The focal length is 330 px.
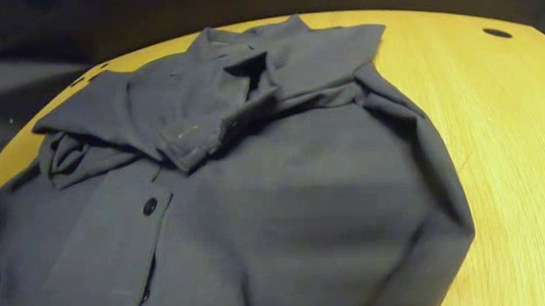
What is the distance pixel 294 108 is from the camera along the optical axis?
0.292m

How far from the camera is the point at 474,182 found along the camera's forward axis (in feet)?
0.603

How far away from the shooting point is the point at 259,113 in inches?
10.49

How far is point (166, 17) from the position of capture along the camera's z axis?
2.260 ft

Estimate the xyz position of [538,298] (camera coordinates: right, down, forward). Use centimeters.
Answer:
(13.4, 7.4, 10.8)

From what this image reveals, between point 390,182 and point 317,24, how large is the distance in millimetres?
486

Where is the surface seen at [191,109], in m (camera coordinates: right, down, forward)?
(-0.070, -0.046, 0.278)

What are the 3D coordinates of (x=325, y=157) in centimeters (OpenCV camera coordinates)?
(3.7, 0.3, 22.8)

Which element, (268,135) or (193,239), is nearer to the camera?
(193,239)

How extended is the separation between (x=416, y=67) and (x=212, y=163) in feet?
0.857

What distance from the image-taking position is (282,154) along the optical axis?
0.240 meters

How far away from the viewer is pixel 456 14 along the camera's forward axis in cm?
56.9

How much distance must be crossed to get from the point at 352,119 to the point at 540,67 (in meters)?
0.322

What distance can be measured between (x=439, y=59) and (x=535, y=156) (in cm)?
21.6

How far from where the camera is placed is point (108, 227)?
0.733 feet

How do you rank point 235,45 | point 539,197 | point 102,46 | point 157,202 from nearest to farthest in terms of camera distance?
point 539,197
point 157,202
point 235,45
point 102,46

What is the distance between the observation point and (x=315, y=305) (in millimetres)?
136

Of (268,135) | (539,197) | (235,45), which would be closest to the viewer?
(539,197)

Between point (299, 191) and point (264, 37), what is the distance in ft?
1.276

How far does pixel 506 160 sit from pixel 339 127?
13.2 centimetres

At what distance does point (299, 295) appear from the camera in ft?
0.467

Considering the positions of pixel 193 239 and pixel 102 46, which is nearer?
pixel 193 239

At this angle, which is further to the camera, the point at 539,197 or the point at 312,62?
the point at 312,62
